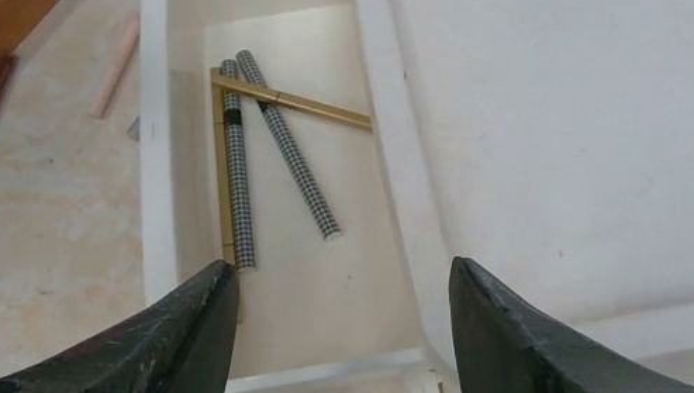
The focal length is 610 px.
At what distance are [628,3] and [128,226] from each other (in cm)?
39.8

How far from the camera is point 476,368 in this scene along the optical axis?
0.12m

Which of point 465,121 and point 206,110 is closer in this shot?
point 465,121

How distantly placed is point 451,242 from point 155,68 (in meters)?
0.16

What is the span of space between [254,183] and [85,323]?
0.745 ft

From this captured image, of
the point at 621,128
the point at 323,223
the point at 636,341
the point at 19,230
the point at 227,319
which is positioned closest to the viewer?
the point at 227,319

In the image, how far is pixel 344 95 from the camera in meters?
0.35

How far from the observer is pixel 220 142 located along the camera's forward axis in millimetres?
339

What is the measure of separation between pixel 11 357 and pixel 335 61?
0.33 metres

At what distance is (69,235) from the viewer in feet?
1.64

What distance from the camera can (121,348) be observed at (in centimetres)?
9.0

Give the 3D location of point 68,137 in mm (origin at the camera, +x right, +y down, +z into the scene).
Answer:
(-245, -52, 538)

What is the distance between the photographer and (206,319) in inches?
4.44

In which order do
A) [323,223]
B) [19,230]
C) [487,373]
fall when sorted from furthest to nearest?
[19,230] → [323,223] → [487,373]

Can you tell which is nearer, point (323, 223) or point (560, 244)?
point (560, 244)

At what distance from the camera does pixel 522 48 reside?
0.27 metres

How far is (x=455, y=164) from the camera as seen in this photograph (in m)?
0.25

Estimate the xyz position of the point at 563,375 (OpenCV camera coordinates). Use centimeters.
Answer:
(2.8, 2.3, 7.7)

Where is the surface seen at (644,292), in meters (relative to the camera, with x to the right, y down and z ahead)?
(0.112, 0.036, 0.226)

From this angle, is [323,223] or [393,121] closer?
[393,121]

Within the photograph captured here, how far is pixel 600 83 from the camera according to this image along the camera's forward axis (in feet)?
0.87

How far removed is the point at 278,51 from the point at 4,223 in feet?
0.97

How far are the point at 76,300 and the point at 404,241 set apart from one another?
13.64 inches
